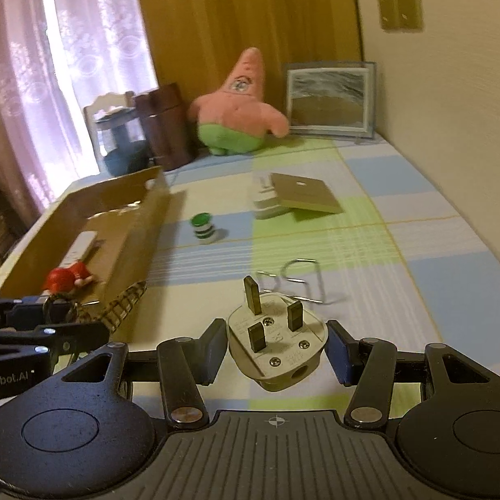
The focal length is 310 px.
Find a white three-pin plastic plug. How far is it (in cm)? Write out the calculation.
Location: (274, 342)
Edges: (227, 317), (319, 363)
Size in pixels = √((319 − 227)² + (363 − 317)²) = 103 px
Actual size ≈ 4.7 cm
Distance from the camera = focal length × actual size ÷ size in pixels = 310 × 4.7 ÷ 103 = 14.1 cm
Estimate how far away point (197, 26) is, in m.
0.549
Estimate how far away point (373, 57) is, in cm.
56.0
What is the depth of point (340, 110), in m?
0.606
